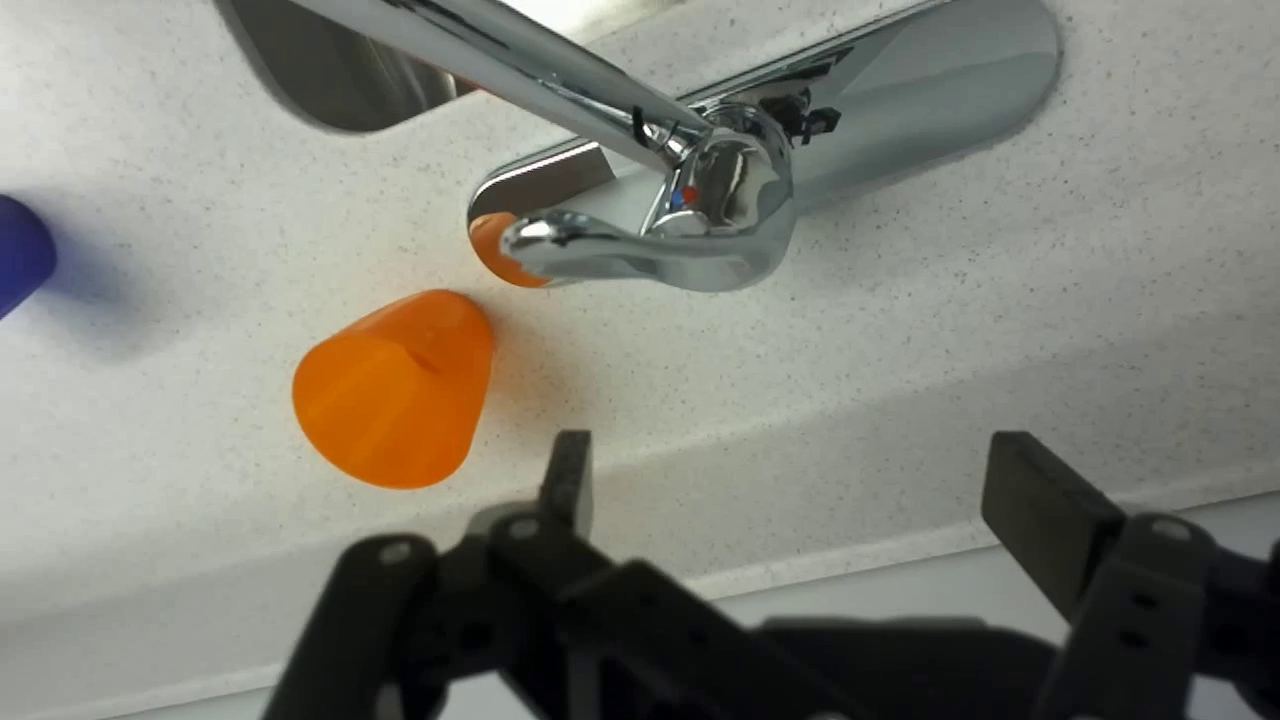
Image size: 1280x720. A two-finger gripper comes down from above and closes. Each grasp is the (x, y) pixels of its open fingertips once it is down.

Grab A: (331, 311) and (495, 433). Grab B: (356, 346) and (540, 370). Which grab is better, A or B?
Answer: A

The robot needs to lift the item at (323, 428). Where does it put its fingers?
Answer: [[319, 326], [483, 446]]

